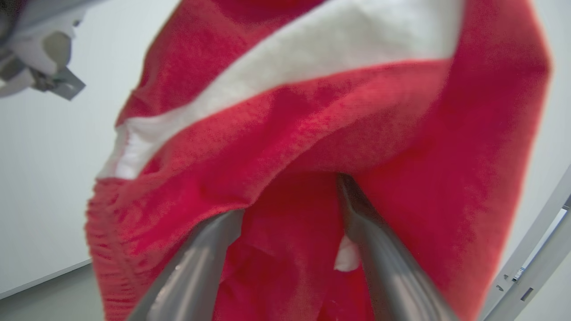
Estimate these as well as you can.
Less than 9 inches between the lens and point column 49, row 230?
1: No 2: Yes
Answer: 1
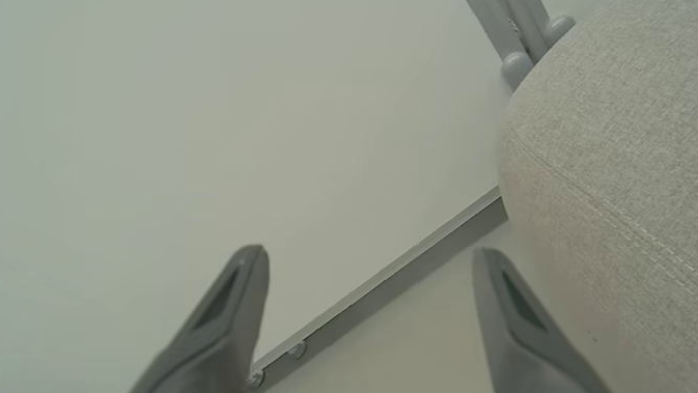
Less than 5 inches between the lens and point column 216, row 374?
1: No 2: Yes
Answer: 2
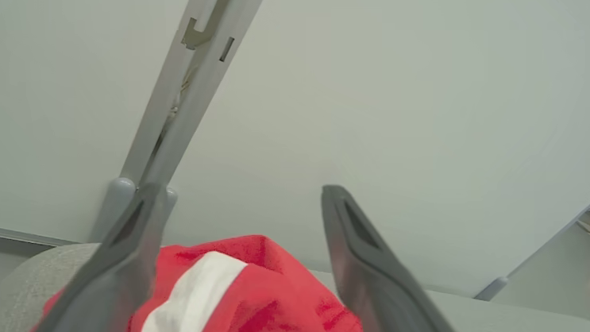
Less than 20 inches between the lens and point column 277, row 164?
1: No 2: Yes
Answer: 1
